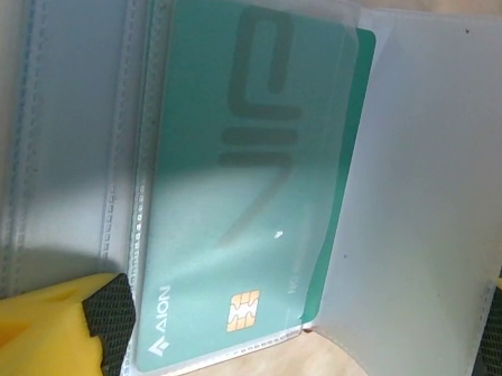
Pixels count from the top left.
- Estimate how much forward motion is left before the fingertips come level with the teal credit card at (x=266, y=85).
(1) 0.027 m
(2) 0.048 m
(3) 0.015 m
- (1)
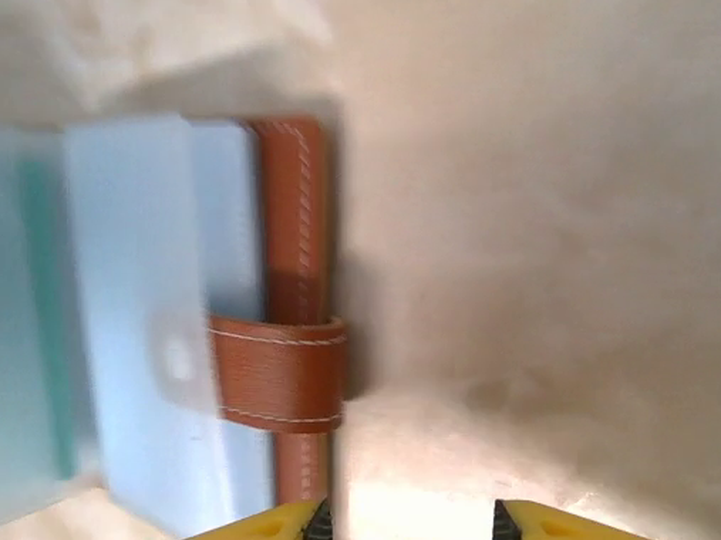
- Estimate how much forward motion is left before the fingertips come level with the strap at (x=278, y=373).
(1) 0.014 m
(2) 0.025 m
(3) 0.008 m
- (2)
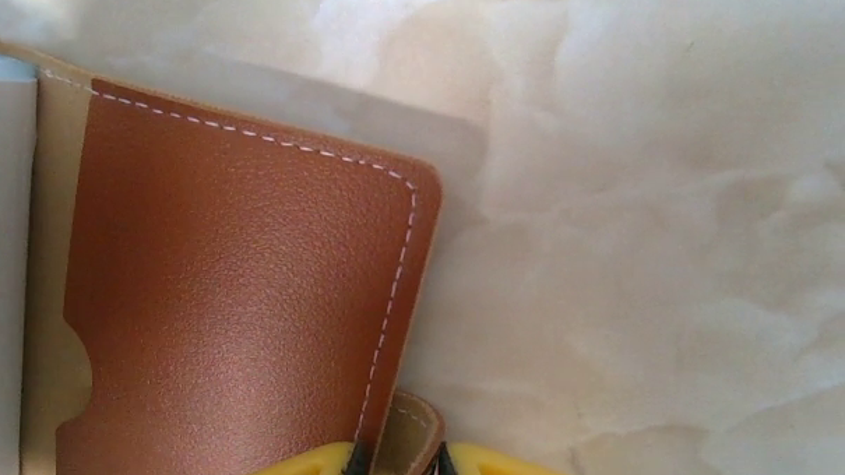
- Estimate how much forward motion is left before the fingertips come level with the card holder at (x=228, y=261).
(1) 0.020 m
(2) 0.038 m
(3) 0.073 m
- (1)
